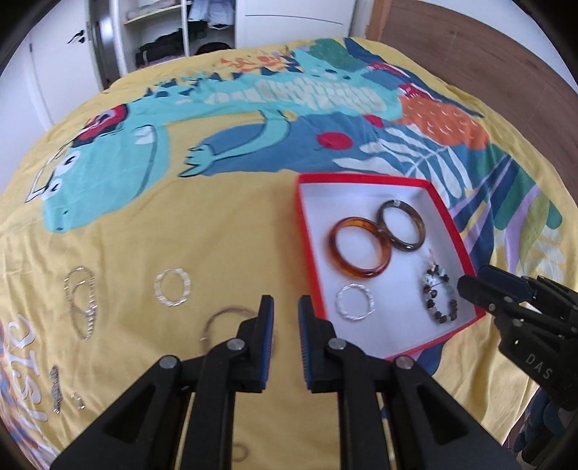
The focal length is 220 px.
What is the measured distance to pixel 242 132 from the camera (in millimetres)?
329

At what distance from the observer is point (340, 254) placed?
22.4 centimetres

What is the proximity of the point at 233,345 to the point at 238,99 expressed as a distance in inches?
18.85

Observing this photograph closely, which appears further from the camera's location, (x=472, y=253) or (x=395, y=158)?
(x=395, y=158)

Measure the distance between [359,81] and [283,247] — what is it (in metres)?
0.611

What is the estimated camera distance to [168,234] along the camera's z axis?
232 mm

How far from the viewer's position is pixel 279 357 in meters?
0.183

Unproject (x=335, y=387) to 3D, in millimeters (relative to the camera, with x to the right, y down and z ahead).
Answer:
(17, 50, 65)

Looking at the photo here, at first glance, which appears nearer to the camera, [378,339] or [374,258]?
[378,339]

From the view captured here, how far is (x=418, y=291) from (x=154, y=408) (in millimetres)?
264

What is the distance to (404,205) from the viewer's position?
270 mm

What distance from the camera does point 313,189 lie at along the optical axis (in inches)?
10.19

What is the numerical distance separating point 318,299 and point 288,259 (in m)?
0.060

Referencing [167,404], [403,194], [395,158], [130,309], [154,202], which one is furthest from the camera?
[395,158]

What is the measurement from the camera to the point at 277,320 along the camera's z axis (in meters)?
0.200

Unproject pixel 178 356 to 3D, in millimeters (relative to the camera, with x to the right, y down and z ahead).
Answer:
(-103, 108, 175)

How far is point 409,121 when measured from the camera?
1.340 ft
